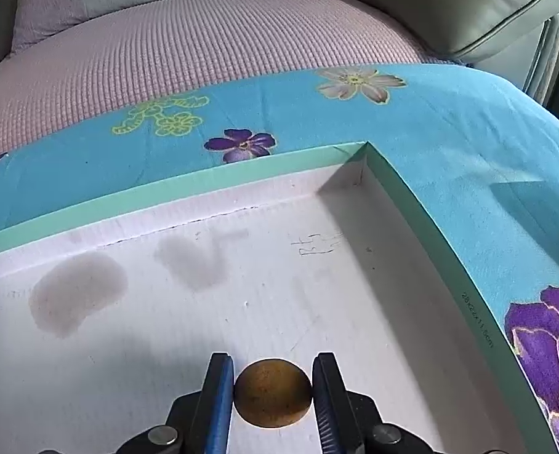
Question: Which is at a greater distance from the camera, the point at (165, 296) or the point at (453, 374)?
Answer: The point at (165, 296)

Question: What's the camera depth reading for the point at (90, 204)?
Answer: 18 cm

Question: I need to know if the point at (423, 138) is closer than 50 cm to the camera.
Answer: Yep

Question: Of the two, the point at (58, 153) and the point at (20, 392), which is closest to the camera?
Answer: The point at (20, 392)

